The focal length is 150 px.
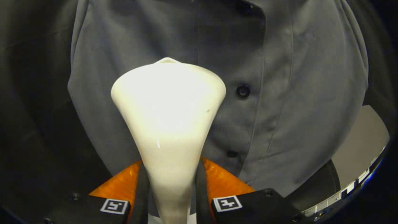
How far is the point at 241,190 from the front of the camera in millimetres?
88

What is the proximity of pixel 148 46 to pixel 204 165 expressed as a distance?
14.6 cm

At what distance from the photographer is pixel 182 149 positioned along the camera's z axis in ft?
0.38

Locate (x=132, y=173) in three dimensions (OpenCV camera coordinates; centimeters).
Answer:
(-4.9, 5.8, 10.5)

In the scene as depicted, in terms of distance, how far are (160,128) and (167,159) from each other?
0.03 meters

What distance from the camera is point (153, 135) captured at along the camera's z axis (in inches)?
4.47

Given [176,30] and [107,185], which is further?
[176,30]

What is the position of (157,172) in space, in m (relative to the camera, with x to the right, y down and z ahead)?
(-0.031, 0.057, 0.113)

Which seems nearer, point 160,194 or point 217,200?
point 217,200

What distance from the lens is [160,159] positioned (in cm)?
11.3

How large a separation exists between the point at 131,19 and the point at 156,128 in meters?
0.14

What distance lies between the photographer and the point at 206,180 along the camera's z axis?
10.4cm

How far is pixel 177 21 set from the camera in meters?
0.13

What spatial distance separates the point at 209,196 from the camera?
0.08m

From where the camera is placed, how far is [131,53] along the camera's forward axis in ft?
0.47

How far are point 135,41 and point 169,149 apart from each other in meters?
0.13

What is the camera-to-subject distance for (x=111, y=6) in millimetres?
119

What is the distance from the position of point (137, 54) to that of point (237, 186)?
6.59 inches

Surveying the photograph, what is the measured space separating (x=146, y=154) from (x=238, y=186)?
0.250ft

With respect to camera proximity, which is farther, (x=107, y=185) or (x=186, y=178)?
(x=186, y=178)

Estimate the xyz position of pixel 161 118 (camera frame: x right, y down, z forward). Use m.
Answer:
(-0.028, 0.006, 0.114)
